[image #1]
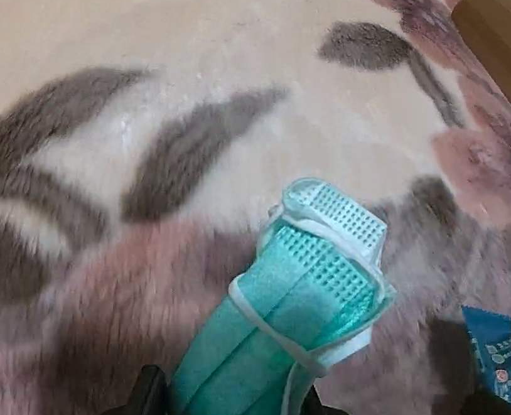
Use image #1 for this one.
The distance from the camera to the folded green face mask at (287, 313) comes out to 9 cm.
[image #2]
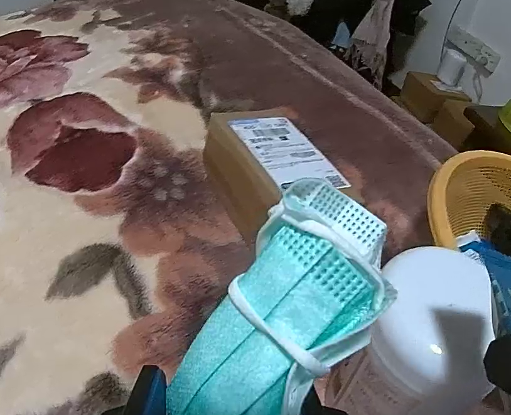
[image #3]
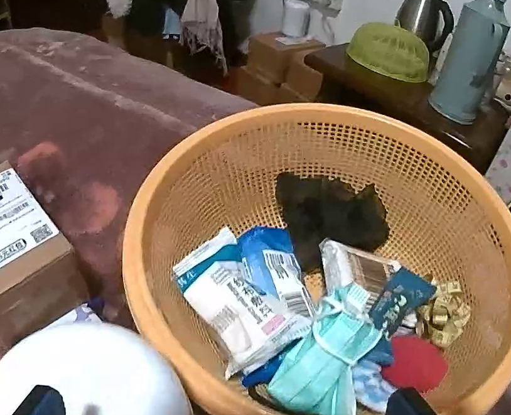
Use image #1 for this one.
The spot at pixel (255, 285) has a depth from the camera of 9 cm.
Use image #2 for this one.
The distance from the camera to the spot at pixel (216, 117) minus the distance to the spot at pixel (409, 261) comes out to 20 cm.
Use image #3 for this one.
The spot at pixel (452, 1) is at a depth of 104 cm.
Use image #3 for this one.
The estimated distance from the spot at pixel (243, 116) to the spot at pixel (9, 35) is 86 cm.
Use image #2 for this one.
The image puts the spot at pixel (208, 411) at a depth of 9 cm.
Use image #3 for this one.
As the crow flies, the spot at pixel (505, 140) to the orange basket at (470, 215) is 58 cm.
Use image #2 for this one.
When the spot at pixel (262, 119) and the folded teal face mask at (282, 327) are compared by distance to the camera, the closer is the folded teal face mask at (282, 327).
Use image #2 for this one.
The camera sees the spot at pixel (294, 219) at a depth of 10 cm.
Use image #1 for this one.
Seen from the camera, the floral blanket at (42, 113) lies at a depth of 15 cm.
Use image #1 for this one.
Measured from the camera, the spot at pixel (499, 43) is 29 cm away.
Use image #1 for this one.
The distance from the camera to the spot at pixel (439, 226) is 18 cm.
